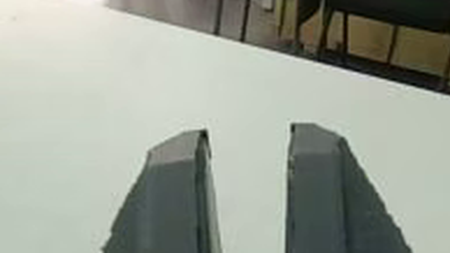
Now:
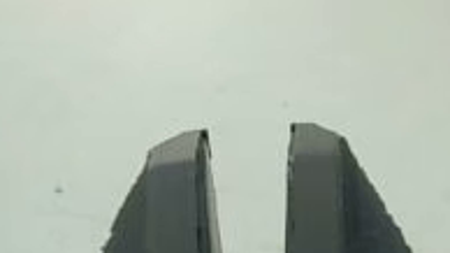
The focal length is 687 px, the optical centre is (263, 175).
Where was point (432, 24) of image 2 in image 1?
[409, 126]
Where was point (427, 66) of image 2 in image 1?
[408, 166]
